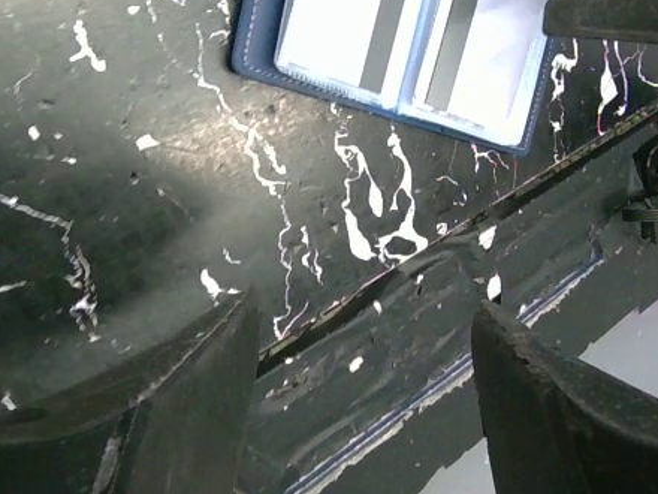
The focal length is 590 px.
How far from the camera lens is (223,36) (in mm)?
209

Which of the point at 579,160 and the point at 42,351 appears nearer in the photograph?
the point at 42,351

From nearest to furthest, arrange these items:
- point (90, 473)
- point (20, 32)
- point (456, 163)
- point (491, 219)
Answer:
point (90, 473)
point (20, 32)
point (456, 163)
point (491, 219)

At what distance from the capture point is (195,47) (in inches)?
8.09

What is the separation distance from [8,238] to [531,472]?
6.77 inches

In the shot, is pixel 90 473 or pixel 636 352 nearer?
pixel 90 473

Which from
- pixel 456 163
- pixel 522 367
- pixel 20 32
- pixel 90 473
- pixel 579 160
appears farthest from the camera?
pixel 579 160

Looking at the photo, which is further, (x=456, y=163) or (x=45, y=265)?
(x=456, y=163)

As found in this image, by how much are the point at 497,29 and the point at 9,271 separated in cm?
21.2

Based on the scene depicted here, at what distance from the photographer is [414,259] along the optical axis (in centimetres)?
28.0

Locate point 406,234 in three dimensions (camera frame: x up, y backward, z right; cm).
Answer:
(0.6, -27.2, 3.6)

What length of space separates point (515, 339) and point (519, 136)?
0.188 meters

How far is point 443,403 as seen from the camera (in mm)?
311

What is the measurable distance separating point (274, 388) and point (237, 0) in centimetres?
15.8

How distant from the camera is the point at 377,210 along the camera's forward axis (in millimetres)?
260

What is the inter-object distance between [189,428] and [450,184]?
0.678 ft

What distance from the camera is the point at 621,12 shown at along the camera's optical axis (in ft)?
0.626

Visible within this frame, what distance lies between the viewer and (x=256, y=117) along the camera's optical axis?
0.730ft

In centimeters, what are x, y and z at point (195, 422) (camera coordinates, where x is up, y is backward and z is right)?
(-3.0, -10.1, -2.2)

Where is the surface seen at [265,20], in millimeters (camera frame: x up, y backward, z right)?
(79, -204, -22)

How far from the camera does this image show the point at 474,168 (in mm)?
283

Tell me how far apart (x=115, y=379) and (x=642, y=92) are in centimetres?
34.6

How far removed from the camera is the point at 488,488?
1.152 ft
